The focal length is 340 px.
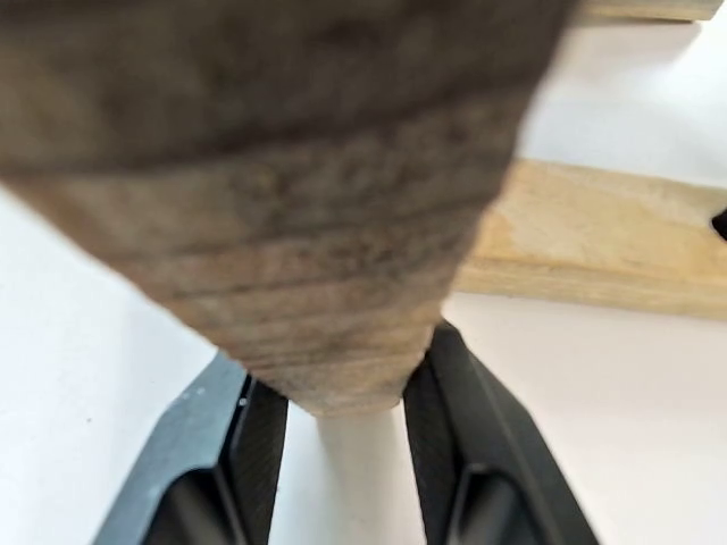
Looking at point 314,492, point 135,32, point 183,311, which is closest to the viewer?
point 135,32

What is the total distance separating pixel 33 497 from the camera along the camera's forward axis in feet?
0.298

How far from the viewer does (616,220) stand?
4.41 inches

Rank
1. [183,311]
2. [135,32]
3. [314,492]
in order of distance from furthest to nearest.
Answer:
[314,492] > [183,311] > [135,32]

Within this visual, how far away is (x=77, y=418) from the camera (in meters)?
0.100

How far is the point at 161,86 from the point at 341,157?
0.016 metres

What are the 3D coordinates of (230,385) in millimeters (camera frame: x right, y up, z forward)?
(-23, -17, 63)

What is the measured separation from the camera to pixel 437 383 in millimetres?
62

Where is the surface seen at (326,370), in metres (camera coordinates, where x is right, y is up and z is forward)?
(-0.005, -0.015, 0.065)

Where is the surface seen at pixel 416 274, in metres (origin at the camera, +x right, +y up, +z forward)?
(0.009, 0.003, 0.048)

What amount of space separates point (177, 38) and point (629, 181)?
0.142 metres

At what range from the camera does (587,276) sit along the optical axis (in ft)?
0.351

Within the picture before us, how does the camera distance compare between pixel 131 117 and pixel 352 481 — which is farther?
pixel 352 481

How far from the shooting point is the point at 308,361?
0.200 ft

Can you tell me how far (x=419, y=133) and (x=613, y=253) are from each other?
10.7 centimetres

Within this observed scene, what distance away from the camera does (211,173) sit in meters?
0.031

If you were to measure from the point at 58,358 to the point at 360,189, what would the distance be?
12.1 cm

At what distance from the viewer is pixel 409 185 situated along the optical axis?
35mm

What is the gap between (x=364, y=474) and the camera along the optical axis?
3.63 inches

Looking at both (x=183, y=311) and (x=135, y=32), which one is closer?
(x=135, y=32)

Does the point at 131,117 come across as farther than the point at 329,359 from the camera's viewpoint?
No

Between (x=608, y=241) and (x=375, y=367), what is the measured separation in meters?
0.092

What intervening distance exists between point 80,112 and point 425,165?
0.031 m
